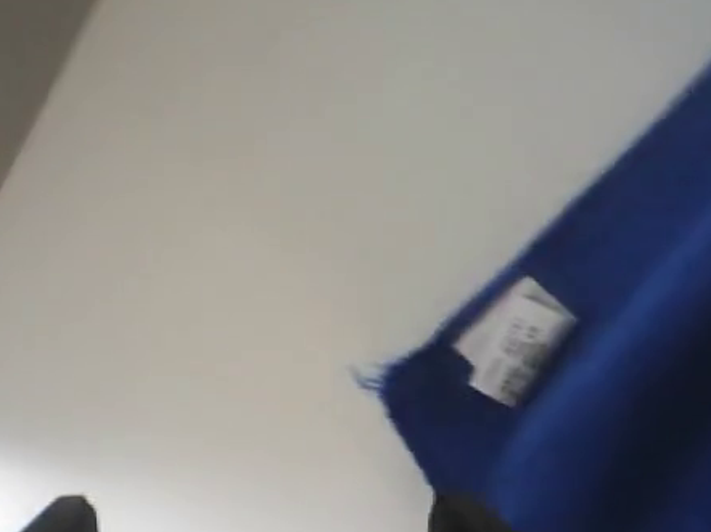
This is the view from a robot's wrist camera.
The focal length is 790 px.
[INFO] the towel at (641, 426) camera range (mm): 169
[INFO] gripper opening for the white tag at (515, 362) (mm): 20
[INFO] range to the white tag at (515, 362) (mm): 195
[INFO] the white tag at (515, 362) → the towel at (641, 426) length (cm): 3.4
